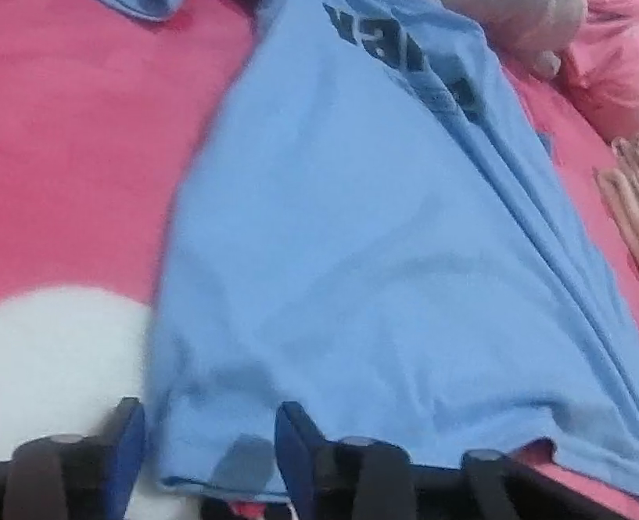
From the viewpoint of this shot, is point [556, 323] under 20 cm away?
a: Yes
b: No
b
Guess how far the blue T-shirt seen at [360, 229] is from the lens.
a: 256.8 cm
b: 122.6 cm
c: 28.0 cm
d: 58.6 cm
c
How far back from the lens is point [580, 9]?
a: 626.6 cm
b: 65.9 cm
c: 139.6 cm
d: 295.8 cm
b
